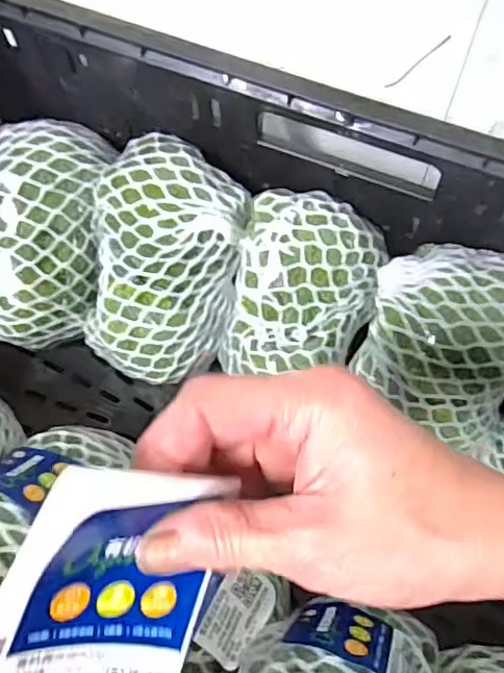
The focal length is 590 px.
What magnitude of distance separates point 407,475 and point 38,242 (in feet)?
1.201

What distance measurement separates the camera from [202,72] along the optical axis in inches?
15.18

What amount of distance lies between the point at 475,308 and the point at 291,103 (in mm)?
176

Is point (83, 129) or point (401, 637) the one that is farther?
point (83, 129)

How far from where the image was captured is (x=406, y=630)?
0.354 m

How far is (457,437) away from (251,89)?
27.4cm

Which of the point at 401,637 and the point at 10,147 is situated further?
the point at 10,147

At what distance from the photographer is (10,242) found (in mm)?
450

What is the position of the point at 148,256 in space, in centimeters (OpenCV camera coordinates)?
(-7.3, -5.6, 41.5)

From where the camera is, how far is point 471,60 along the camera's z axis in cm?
37.6

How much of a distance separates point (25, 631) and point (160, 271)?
276 mm

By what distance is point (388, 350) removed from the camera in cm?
38.9

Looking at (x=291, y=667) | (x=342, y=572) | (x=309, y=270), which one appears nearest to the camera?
(x=342, y=572)

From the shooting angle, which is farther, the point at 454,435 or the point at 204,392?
the point at 454,435

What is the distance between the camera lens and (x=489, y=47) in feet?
1.200

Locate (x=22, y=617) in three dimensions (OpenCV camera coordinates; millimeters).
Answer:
(-68, 84, 176)

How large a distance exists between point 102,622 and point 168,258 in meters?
0.266

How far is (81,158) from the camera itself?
45.0cm

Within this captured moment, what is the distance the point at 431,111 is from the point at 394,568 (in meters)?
0.343

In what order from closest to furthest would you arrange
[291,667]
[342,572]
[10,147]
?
[342,572]
[291,667]
[10,147]

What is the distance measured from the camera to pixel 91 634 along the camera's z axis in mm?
193

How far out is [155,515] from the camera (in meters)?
0.191

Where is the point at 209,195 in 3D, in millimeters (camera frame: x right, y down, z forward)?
(-30, -99, 414)
